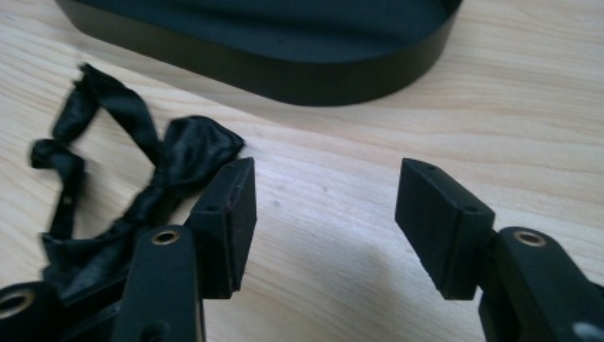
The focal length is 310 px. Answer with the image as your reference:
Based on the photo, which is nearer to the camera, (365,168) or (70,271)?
(70,271)

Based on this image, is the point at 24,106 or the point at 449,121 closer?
the point at 449,121

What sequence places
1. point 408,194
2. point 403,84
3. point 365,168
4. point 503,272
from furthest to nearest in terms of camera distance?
1. point 403,84
2. point 365,168
3. point 408,194
4. point 503,272

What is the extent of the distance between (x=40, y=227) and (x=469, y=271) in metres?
0.17

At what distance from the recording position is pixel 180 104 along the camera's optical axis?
0.575 ft

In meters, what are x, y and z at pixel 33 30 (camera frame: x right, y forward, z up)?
(-0.195, 0.225, 0.102)

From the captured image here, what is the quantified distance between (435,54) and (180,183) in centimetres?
14.4

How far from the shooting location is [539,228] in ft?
0.41

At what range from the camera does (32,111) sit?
18.0cm

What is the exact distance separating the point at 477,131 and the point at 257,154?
0.359 feet

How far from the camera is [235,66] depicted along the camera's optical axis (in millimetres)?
162

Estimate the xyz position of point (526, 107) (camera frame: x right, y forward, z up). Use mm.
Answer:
(115, 157, 32)

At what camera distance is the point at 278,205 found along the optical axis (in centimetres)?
13.9

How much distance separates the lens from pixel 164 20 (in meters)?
0.22

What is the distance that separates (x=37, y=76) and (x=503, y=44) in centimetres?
28.9

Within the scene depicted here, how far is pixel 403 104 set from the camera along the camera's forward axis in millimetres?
164

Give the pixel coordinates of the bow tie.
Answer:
(134,177)

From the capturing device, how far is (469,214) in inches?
2.69
